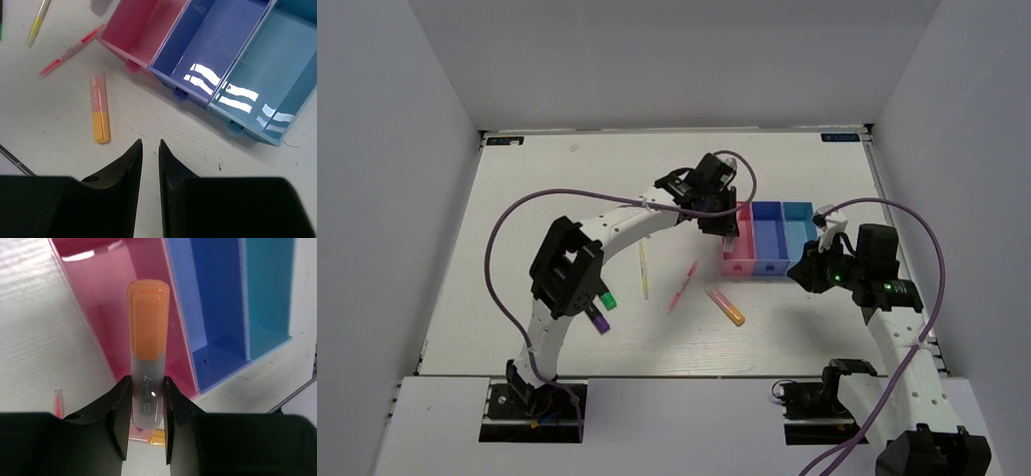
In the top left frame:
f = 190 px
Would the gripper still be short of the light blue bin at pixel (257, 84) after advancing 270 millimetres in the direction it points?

No

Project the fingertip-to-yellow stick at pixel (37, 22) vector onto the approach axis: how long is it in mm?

About 266 millimetres

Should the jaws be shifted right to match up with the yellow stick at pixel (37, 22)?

No

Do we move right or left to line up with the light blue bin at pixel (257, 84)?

Right

